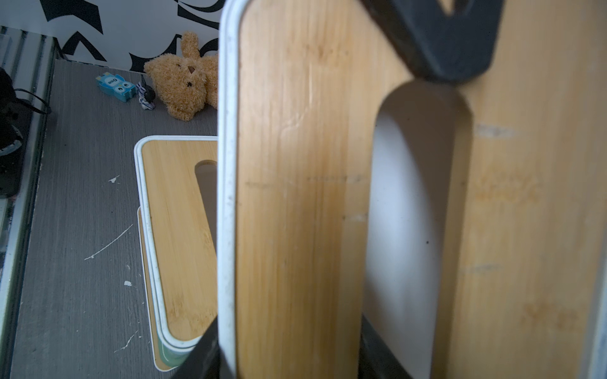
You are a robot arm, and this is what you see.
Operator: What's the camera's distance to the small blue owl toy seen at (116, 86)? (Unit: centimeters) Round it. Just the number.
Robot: 50
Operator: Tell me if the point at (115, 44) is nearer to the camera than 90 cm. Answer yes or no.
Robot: Yes
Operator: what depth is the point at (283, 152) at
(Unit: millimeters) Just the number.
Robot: 62
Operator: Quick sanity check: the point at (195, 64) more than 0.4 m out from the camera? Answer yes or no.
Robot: Yes
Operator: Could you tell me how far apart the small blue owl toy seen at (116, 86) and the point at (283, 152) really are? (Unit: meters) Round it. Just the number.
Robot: 0.65
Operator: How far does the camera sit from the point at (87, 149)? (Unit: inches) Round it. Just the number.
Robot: 17
